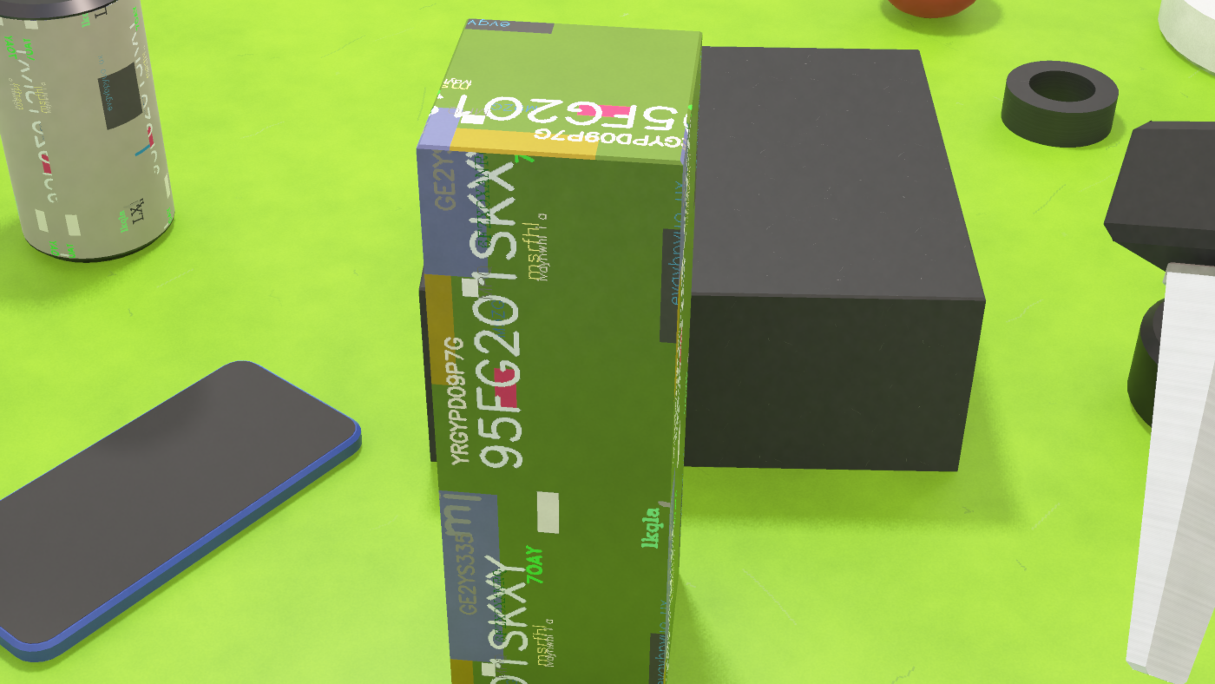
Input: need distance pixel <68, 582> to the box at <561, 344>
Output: It comes to 0.225 meters.
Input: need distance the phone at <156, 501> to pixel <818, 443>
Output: It comes to 0.240 meters.
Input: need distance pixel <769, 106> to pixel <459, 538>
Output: It comes to 0.276 meters.
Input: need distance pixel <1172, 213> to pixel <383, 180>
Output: It comes to 0.464 meters.
